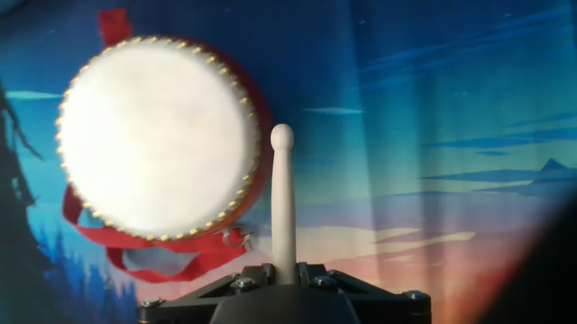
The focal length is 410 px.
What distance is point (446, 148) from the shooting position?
42.7 cm

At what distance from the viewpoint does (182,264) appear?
446 mm

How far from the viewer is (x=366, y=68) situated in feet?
1.398

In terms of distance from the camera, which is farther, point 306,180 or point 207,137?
point 306,180

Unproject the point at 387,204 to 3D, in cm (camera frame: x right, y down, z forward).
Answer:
(10.2, 5.0, 43.3)

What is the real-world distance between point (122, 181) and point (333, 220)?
0.216 meters

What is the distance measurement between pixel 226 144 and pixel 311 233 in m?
0.166

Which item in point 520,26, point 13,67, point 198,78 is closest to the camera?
point 198,78

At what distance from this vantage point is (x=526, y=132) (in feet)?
1.382

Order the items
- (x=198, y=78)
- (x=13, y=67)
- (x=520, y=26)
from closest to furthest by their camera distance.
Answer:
(x=198, y=78) < (x=520, y=26) < (x=13, y=67)

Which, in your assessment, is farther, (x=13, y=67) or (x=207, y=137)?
(x=13, y=67)

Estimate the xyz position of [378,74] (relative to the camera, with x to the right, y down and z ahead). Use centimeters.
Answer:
(9.1, -8.8, 42.6)

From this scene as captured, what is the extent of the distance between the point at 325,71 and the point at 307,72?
1.8 centimetres

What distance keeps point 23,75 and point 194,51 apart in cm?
25.0

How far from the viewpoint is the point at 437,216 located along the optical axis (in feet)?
1.414

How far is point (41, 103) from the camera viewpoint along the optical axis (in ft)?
1.470

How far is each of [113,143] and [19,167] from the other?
0.204 metres

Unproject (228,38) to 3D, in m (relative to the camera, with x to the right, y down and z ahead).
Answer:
(-0.066, -0.127, 0.432)

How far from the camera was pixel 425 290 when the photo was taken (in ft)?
1.428

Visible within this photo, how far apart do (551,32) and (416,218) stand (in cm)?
23.2

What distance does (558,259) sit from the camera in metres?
0.428

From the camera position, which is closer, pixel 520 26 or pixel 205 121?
pixel 205 121

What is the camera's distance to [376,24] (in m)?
0.423
